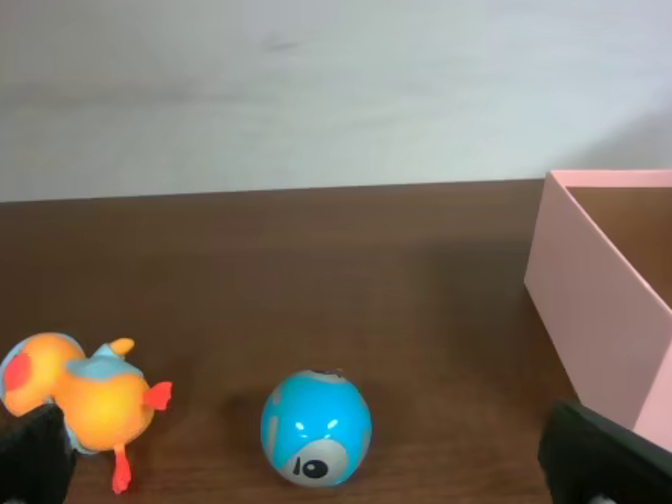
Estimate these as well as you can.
Work out how far the point at (652, 433) is from the camera's viewpoint. Roughly is fine.
261 mm.
Would you say the point at (444, 57) is behind the point at (108, 279), depth-wise, from the camera's view? True or false?
True.
How much more depth does the point at (567, 215) have than the point at (102, 491)? Roughly is fine.
80 mm.
